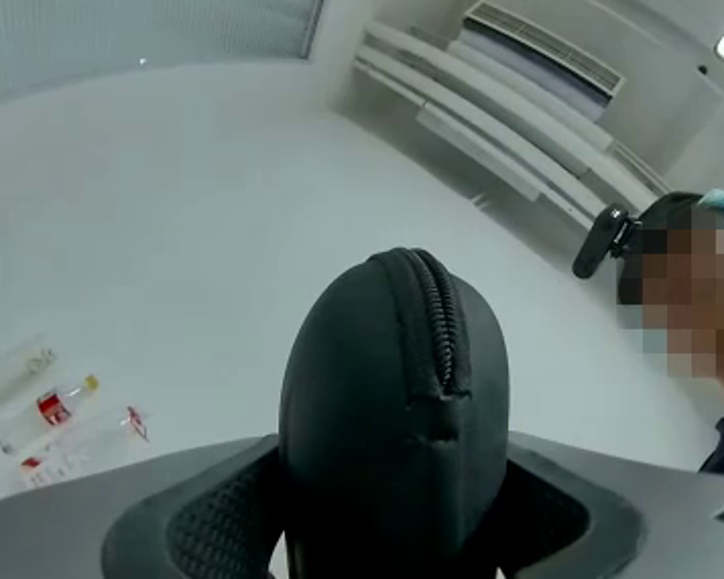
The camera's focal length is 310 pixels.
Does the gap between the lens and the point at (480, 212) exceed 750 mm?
Yes
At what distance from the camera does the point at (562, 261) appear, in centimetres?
155 cm
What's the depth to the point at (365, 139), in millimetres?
1691 mm
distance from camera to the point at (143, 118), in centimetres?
105 cm
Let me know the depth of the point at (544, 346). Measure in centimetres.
103 cm
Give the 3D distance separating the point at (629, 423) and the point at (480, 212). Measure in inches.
48 in
